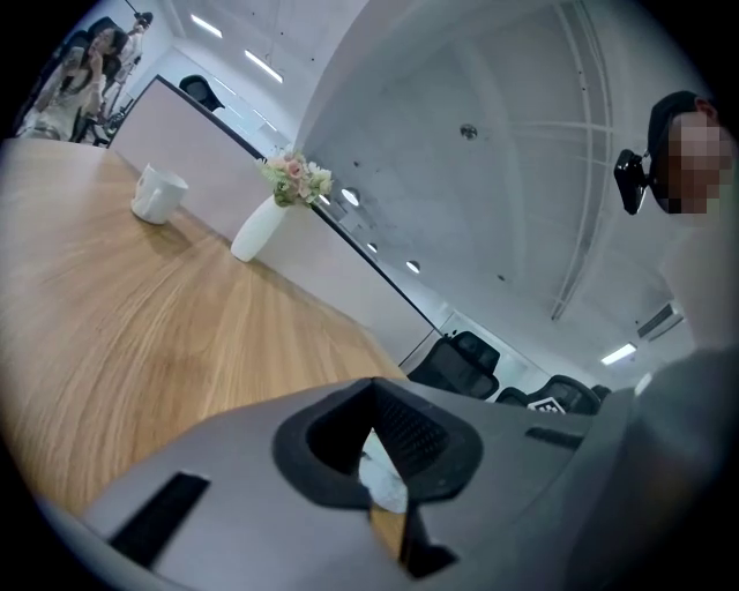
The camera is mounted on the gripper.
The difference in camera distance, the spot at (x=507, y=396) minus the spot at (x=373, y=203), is -4.5 metres.
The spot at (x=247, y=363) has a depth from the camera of 0.2 metres.
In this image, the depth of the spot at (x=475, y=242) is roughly 3.6 metres.
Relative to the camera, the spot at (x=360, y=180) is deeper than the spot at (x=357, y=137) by 1.3 metres.
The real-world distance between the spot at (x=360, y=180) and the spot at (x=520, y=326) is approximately 6.1 metres.
